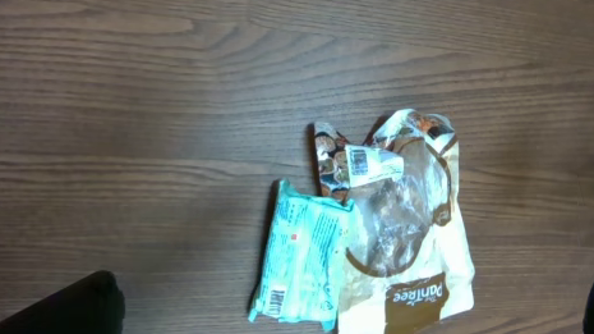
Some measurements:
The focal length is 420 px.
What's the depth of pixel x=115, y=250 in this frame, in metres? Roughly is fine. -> 0.36 metres
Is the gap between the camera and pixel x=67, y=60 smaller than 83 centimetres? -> Yes
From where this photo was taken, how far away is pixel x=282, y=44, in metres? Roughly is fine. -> 0.38 metres
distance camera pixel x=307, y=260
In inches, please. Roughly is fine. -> 14 inches
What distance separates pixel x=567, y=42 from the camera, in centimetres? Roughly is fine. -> 44 centimetres
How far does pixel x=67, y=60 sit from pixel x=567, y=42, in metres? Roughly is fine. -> 0.51 metres
